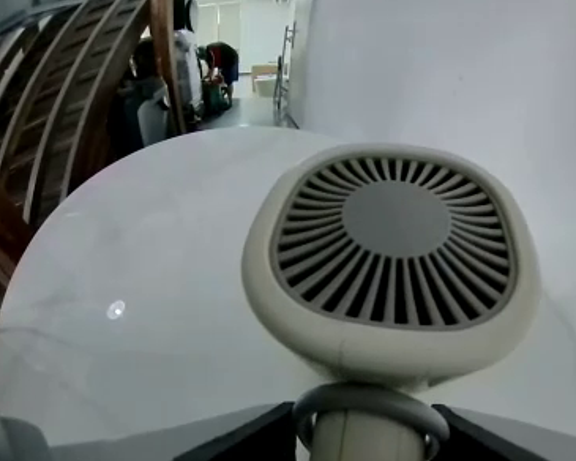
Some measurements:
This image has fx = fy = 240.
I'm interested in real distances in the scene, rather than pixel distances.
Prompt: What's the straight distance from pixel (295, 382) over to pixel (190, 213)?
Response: approx. 220 mm

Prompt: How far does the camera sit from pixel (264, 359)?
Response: approx. 161 mm

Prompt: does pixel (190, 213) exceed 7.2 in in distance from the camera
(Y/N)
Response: Y

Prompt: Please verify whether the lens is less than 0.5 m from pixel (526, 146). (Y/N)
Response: Y

